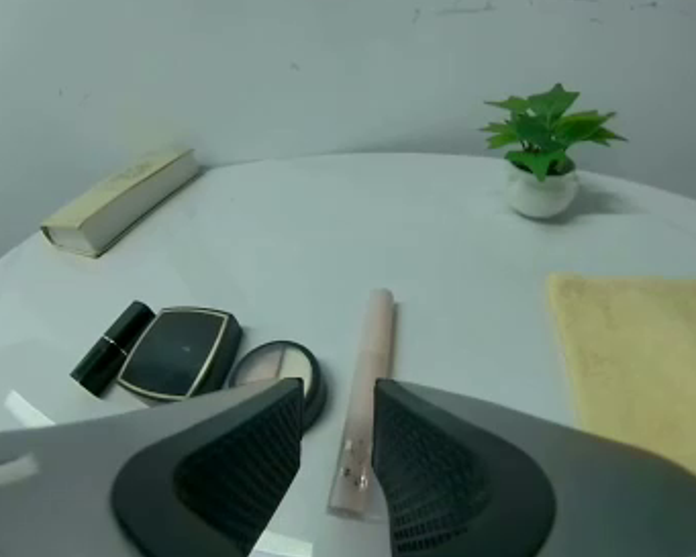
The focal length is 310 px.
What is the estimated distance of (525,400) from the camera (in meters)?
0.14

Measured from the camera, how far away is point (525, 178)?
0.682 ft

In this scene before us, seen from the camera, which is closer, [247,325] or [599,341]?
[599,341]

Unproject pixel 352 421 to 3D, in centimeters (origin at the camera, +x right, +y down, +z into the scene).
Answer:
(0.2, 6.8, 14.2)

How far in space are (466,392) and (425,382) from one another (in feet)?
0.07

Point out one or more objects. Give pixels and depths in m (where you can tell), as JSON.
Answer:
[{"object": "pink tube", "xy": [366, 390]}, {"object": "lipstick", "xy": [113, 347], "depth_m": 0.183}]

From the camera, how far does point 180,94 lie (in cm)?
38.1

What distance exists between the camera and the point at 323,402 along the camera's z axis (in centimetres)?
15.7

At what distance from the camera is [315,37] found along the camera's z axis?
304 millimetres

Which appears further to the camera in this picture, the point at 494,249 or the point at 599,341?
the point at 494,249

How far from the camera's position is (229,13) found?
0.956 ft

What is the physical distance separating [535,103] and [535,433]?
246 millimetres

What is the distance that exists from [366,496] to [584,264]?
202 mm

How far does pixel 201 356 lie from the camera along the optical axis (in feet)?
0.55

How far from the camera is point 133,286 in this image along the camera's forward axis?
259 mm

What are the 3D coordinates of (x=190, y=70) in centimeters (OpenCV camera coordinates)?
(-22.7, -29.4, 35.2)

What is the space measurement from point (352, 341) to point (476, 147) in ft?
1.04

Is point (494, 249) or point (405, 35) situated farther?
point (405, 35)
